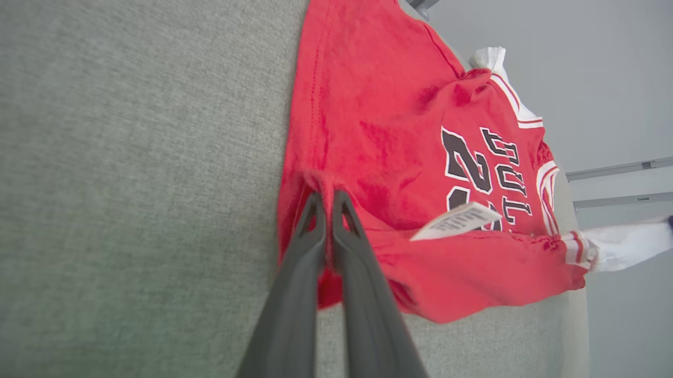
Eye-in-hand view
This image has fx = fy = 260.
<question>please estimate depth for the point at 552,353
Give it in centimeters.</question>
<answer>About 28.5 centimeters.</answer>
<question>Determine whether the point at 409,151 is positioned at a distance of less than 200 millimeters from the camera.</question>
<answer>Yes.</answer>
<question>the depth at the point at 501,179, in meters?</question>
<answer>About 0.254 meters.</answer>
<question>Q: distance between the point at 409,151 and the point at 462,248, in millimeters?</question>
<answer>About 69 millimeters.</answer>
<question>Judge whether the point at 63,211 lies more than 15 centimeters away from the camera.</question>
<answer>No.</answer>
